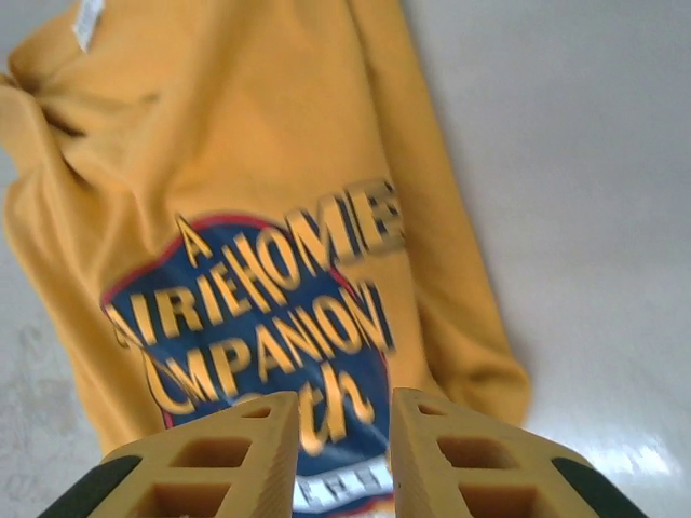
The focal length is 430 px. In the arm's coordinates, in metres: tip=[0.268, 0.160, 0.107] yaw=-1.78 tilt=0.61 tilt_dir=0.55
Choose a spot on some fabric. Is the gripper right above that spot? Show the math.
Fabric: at (235, 220)
Going straight down, the gripper lands at: (436, 335)
Error right in the picture ≈ -0.080 m
Error up in the picture ≈ 0.045 m
Picture right, in the arm's axes = (cos(yaw), sin(yaw)) = (cos(-1.78), sin(-1.78)) = (-0.208, -0.978)
Picture up, in the arm's axes = (-sin(yaw), cos(yaw)) = (0.978, -0.208)
Move = error right · picture right + error up · picture up = -0.080 · (-0.208, -0.978) + 0.045 · (0.978, -0.208) = (0.061, 0.069) m
New position = tip + move = (0.268, 0.160) + (0.061, 0.069) = (0.329, 0.229) m
Length of the move = √(0.061² + 0.069²) = 0.092 m
Lined up (within 0.02 m)? 0.092 ≥ 0.02, so no
